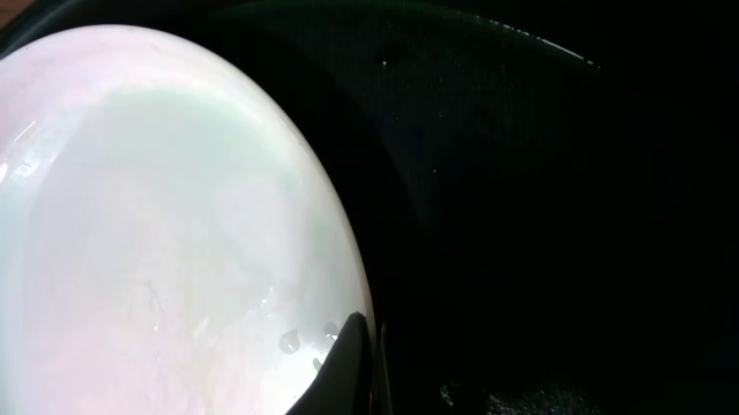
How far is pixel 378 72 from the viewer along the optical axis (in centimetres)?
10.6

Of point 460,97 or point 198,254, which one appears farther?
point 198,254

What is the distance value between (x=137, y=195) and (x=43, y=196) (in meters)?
0.049

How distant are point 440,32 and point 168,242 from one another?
4.21 inches

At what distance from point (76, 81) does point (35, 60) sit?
17mm

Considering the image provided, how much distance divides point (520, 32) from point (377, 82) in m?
0.039

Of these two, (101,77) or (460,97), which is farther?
(101,77)

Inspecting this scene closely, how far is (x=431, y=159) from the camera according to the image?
102 mm

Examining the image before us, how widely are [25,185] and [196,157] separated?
0.273 ft

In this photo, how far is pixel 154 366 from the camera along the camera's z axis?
0.414ft

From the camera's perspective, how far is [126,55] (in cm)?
12.0

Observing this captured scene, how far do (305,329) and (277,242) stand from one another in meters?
0.027

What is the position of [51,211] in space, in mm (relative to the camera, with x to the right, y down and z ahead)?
(-120, 2, 141)

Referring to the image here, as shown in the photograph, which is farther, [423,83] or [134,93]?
[134,93]

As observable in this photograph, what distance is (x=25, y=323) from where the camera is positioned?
145mm

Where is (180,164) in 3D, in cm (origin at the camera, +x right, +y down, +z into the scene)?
(-6.0, -1.4, 12.1)

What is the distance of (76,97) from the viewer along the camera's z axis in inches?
5.18

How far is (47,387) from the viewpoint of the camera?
14.1 cm

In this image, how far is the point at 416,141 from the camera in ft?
0.338

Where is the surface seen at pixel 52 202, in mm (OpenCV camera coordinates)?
(-119, -1, 141)

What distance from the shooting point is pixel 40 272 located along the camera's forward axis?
0.466ft
